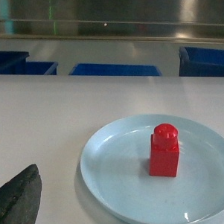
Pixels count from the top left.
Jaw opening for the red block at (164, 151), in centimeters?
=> 3.1 cm
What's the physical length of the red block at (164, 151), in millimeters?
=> 60 mm
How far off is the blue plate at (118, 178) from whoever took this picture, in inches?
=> 13.2 in
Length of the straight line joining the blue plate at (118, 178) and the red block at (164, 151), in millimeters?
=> 62 mm
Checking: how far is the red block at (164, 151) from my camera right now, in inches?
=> 12.6 in
